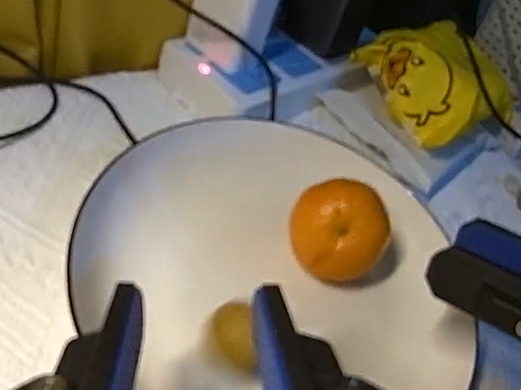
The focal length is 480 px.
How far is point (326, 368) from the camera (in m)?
0.09
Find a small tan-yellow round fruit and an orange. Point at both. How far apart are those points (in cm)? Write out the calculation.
Small tan-yellow round fruit: pixel (229, 323), depth ≈ 16.5 cm
Orange: pixel (337, 225), depth ≈ 18.1 cm
Difference in the image plane ≈ 5.5 cm
Depth difference = 18.1 − 16.5 = 1.6 cm
Straight-line distance = √(difference in the image plane² + depth difference²) = √(5.5² + 1.6²) = 5.7 cm
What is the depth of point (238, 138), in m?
0.23
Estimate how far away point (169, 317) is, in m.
0.18
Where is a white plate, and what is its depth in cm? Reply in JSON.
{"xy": [186, 218], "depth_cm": 21.2}
